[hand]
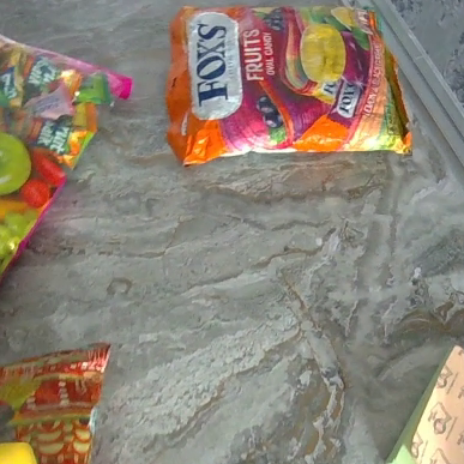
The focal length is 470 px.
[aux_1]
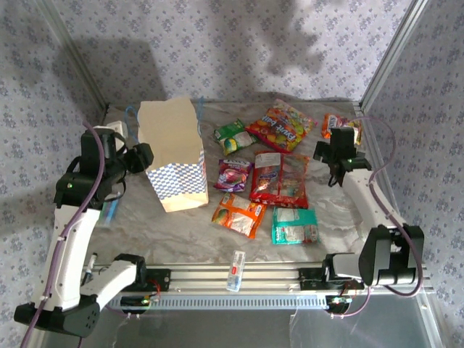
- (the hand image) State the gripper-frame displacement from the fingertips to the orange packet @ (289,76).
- right: 16 mm; up: 66 mm; forward: 260 mm
